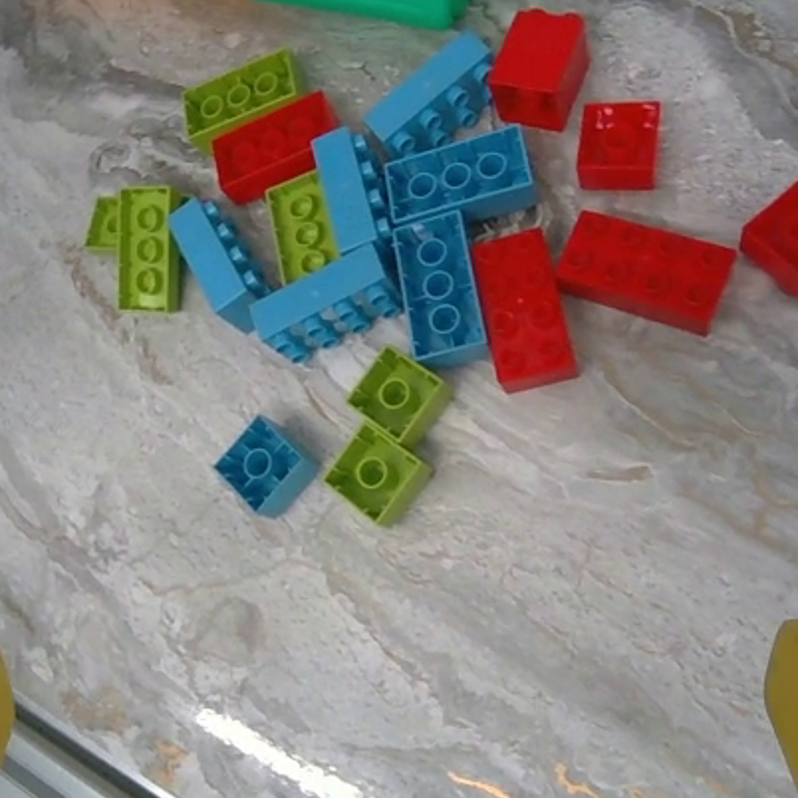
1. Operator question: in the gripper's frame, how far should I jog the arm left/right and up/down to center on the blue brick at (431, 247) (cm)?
It's 2.3 cm to the right and 2.4 cm down in the gripper's frame.
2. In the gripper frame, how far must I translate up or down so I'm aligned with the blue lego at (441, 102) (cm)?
In the gripper's own frame, the vertical correction needed to align with the blue lego at (441, 102) is 3.3 cm up.
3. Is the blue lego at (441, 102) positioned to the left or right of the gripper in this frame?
Should be right.
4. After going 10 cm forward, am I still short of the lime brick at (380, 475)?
Yes
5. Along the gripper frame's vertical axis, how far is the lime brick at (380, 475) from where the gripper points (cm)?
The up/down offset of the lime brick at (380, 475) from the tool axis, in the gripper's own frame, is 11.0 cm down.
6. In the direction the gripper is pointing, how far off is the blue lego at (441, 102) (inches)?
12.0 in.
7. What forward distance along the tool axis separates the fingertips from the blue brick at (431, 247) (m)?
Something like 0.264 m.
